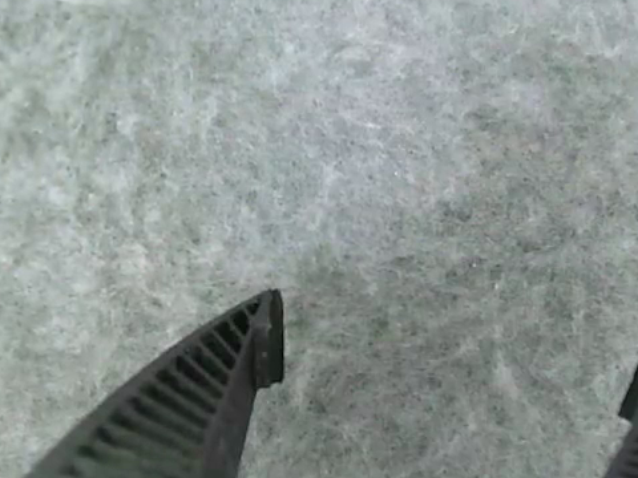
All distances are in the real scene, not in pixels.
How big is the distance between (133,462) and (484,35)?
0.468 feet

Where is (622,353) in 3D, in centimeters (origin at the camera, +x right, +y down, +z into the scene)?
(7.9, 3.0, 15.8)

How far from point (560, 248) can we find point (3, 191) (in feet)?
0.470

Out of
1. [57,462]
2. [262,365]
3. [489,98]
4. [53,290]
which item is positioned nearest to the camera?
[57,462]

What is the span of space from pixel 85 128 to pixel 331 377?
88 mm

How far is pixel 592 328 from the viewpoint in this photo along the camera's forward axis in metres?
0.158

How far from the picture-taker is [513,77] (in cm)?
16.8

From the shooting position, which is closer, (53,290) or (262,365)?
(262,365)

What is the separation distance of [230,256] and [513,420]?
81 millimetres

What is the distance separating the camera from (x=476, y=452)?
14.9 cm

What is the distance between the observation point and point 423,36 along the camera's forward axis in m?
0.167

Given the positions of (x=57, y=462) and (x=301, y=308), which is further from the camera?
(x=301, y=308)

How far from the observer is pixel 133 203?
5.91 inches

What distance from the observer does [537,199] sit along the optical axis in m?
0.163

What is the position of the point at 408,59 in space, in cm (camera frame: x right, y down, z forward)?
(2.5, -5.0, 16.5)

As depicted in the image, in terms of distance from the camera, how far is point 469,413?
0.493ft

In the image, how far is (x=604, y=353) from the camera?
0.516ft

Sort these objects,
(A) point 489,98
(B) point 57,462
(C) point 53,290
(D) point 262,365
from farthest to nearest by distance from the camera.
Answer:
(A) point 489,98 > (C) point 53,290 > (D) point 262,365 > (B) point 57,462

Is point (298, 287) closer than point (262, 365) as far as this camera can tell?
No

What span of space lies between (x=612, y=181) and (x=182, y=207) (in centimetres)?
11.7

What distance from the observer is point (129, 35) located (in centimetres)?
15.7

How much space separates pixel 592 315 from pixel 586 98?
0.201ft

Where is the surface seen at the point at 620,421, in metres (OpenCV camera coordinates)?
(0.077, 0.046, 0.155)
